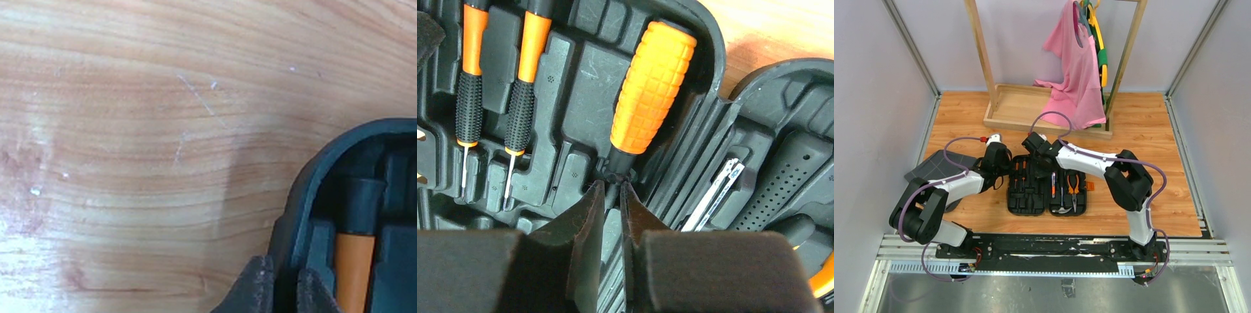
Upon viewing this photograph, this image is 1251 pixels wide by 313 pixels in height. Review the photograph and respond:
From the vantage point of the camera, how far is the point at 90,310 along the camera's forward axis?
16.2 centimetres

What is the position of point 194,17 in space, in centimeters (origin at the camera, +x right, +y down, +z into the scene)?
(-0.4, -4.0, 17.0)

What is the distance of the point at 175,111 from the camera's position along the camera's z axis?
6.63 inches

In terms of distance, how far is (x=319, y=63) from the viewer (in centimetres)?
17.6

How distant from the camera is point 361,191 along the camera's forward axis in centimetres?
14.8

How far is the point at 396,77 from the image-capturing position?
0.593 ft

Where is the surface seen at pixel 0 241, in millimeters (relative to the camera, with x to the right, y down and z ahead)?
(-56, 24, 159)

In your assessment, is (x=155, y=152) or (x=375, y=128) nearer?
(x=375, y=128)

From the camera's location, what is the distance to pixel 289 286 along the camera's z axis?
0.395 ft

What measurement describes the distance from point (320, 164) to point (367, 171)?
0.020 meters

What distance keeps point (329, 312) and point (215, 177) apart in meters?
0.074

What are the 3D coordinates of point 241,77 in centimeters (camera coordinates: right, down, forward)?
(1.0, -2.4, 17.2)

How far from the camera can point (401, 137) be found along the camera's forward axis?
0.148m

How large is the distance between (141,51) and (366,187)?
0.246 feet

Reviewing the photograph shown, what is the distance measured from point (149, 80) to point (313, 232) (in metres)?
0.065

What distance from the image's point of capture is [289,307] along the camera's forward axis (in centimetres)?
10.6

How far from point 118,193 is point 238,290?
2.39 inches

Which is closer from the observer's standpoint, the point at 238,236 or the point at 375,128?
the point at 375,128

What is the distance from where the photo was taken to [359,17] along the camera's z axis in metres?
0.179
